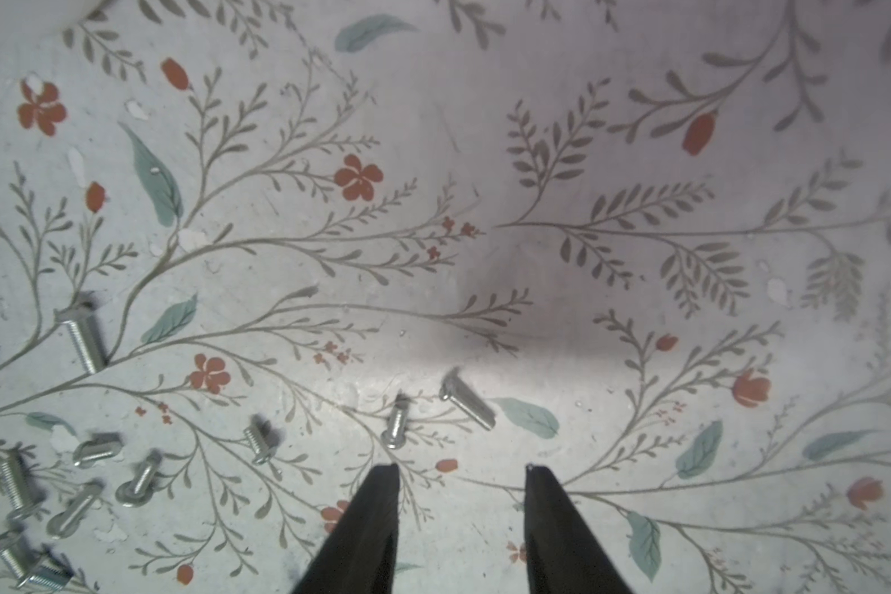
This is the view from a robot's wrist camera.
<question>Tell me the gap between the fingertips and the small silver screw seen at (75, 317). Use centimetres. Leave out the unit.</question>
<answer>14.2</answer>
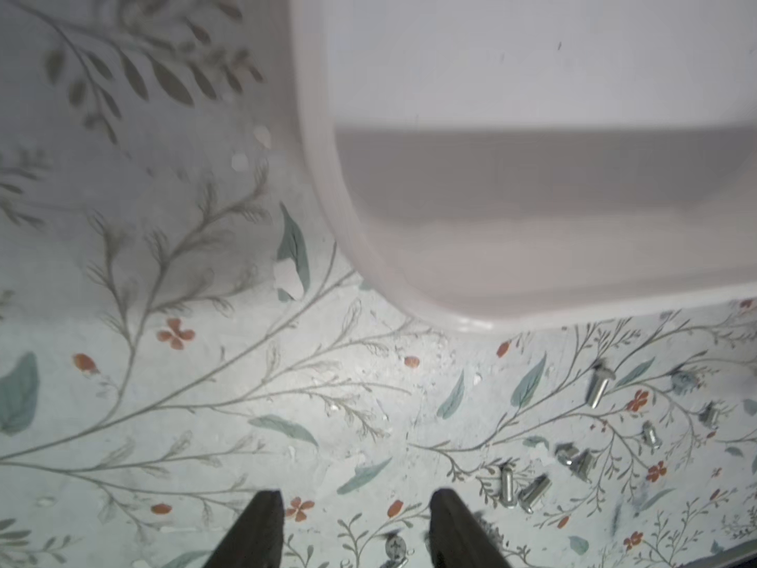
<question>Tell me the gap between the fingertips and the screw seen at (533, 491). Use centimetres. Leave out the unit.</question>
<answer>16.1</answer>
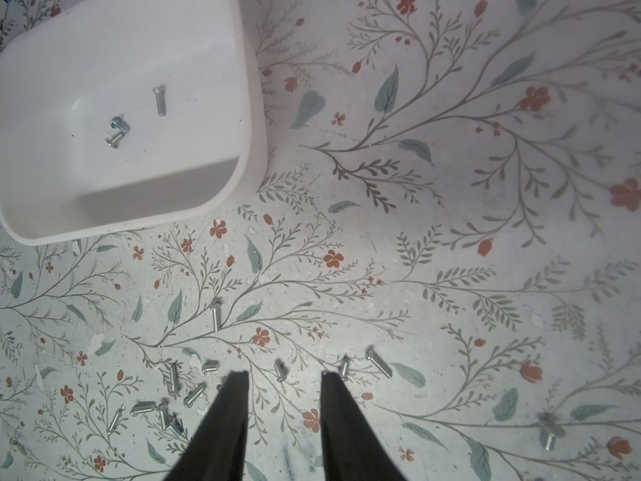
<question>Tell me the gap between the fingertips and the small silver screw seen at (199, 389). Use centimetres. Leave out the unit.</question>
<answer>18.6</answer>
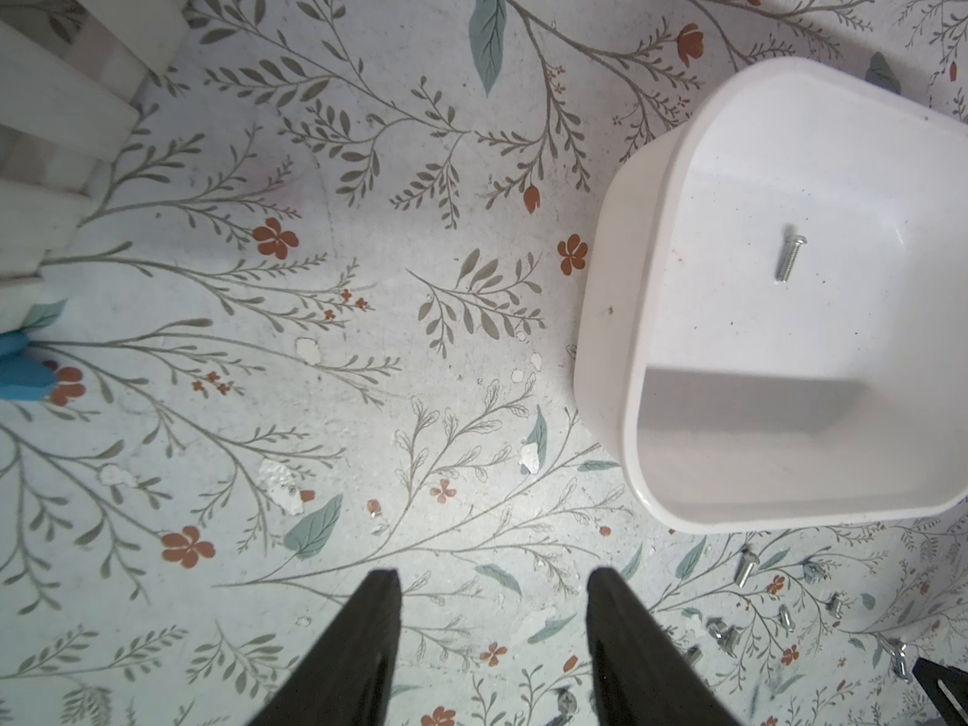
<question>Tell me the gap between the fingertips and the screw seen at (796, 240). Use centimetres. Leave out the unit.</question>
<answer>22.2</answer>
